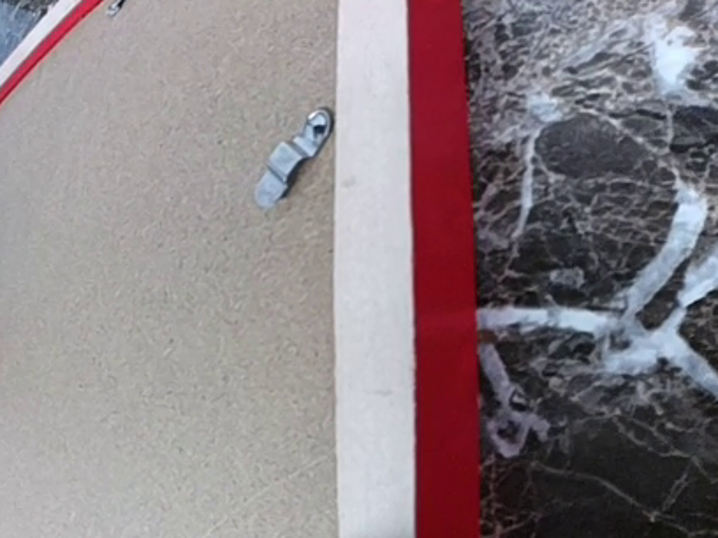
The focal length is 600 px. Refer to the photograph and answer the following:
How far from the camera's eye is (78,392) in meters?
0.183

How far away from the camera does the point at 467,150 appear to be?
0.107m

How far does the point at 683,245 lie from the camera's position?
0.272 feet

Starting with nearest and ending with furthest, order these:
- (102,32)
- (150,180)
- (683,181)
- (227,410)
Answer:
(683,181) < (227,410) < (150,180) < (102,32)

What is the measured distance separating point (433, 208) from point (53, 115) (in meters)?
0.202

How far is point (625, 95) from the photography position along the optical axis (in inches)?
3.61

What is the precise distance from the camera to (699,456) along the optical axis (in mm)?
77

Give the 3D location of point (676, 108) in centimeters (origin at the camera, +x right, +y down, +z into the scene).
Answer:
(5.1, -2.6, 8.6)

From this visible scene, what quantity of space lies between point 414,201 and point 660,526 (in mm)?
65

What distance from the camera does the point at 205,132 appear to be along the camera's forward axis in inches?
6.01

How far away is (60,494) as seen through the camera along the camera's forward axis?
0.616 ft

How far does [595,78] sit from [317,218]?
6.0 cm

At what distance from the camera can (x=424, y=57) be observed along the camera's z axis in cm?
10.2

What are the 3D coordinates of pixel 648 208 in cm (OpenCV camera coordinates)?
(4.6, -1.0, 8.7)

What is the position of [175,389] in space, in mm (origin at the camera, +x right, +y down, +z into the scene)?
(-47, 30, 148)

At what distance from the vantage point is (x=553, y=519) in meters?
0.090

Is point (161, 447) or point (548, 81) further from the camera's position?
point (161, 447)

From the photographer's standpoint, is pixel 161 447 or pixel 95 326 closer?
pixel 161 447

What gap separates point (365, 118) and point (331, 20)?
40mm

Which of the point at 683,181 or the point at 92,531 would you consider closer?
the point at 683,181

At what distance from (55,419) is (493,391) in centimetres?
16.5

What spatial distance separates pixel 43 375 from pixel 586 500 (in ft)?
0.635

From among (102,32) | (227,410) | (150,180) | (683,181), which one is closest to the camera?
(683,181)
